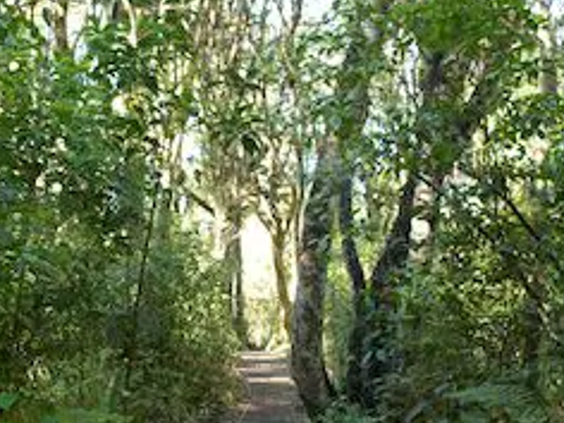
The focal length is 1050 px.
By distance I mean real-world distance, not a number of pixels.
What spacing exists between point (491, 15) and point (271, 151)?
15220 millimetres

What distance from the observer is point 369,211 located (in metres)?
10.5

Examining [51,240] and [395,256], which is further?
[395,256]

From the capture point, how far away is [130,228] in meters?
8.61

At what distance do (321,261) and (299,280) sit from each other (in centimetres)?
34

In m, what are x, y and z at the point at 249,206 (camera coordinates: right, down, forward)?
(-0.83, -0.11, 26.31)

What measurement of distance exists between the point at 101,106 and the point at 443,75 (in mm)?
2958

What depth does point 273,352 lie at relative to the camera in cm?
2706

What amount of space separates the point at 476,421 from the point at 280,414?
27.7ft

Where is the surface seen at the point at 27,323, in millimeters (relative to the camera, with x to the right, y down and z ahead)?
(-1858, 821, 7511)

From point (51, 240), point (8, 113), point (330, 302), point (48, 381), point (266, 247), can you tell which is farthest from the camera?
point (266, 247)

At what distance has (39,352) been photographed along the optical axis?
7468 millimetres

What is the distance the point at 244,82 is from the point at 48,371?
298 cm

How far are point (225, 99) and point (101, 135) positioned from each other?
6200 mm

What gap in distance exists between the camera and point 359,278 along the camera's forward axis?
10987 millimetres

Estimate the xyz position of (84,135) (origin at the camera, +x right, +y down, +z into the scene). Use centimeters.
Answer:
(-132, -51, 697)

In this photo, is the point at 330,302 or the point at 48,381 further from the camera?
the point at 330,302

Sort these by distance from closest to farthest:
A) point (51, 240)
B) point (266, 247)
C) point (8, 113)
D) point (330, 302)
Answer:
point (8, 113), point (51, 240), point (330, 302), point (266, 247)

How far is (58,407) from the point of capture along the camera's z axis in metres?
6.84

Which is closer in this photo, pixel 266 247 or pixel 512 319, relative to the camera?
pixel 512 319

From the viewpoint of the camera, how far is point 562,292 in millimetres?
7841

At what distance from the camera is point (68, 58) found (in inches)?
291

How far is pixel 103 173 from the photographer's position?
709 centimetres
